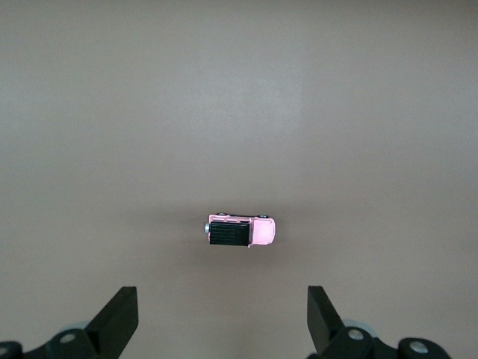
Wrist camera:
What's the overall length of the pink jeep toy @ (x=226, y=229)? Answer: about 12.8 centimeters
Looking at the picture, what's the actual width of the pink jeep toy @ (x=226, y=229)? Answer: about 5.3 centimeters
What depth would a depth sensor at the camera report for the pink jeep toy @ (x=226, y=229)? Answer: about 51.8 centimeters
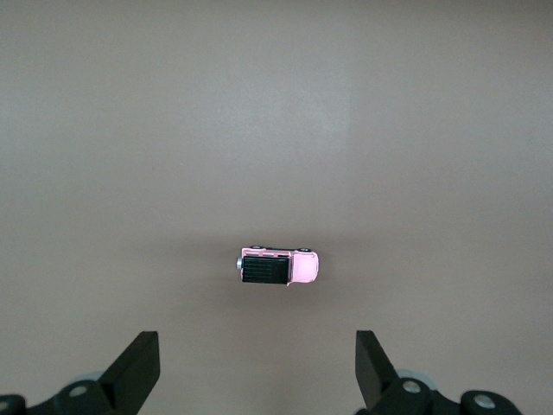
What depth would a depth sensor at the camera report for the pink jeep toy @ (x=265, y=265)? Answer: about 51.7 centimeters
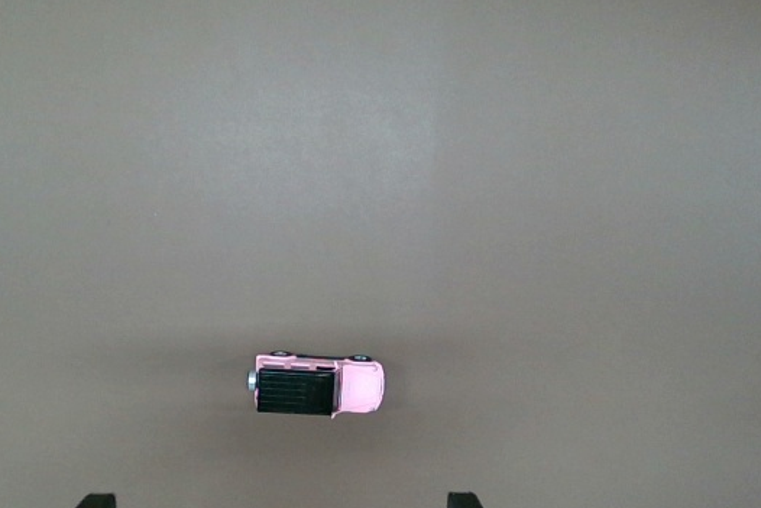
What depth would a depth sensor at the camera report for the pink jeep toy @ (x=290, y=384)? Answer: about 51.9 centimeters
